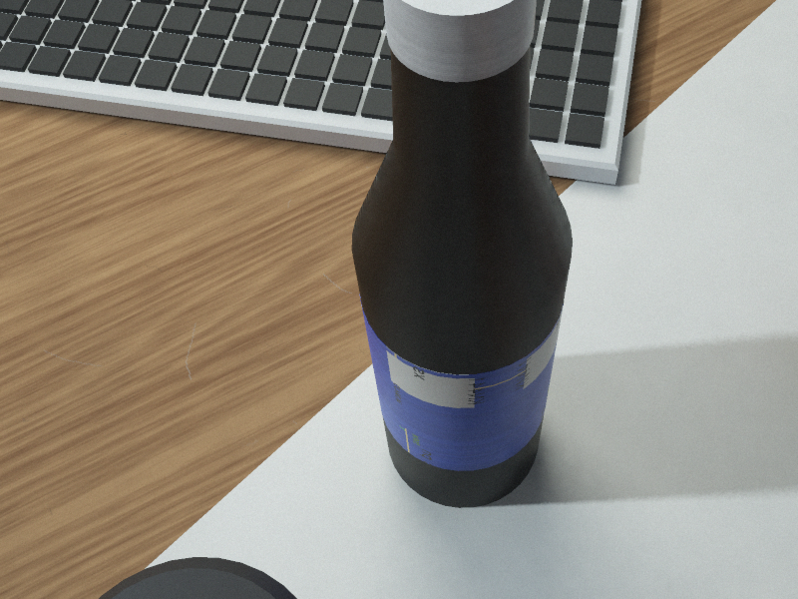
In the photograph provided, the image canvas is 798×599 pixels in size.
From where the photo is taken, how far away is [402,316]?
0.246 metres

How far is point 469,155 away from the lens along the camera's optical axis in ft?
0.672

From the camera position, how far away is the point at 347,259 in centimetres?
42.4

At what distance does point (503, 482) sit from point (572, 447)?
39 millimetres

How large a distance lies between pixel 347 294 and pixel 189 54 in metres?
0.154

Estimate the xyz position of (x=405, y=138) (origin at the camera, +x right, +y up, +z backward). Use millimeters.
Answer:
(1, 35, -209)

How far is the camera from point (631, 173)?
1.436 feet

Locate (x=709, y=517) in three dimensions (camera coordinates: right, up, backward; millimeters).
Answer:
(116, -81, -355)

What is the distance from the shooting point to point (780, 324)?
15.50 inches

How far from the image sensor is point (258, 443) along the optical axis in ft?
1.250

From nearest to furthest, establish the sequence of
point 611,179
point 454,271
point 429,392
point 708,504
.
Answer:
point 454,271 < point 429,392 < point 708,504 < point 611,179

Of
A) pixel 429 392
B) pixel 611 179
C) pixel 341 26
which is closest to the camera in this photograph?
pixel 429 392

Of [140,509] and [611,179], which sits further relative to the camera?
[611,179]

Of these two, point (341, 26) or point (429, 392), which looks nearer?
point (429, 392)

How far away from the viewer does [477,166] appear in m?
0.208

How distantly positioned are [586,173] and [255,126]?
0.515ft

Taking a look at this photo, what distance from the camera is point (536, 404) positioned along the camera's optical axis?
0.307 meters

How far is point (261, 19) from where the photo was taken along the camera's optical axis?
479 mm

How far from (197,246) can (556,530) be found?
202 mm

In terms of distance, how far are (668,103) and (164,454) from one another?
284 millimetres

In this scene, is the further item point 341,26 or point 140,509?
point 341,26

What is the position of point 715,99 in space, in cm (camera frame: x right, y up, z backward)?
(15.2, 9.6, -45.7)

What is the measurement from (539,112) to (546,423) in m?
0.148
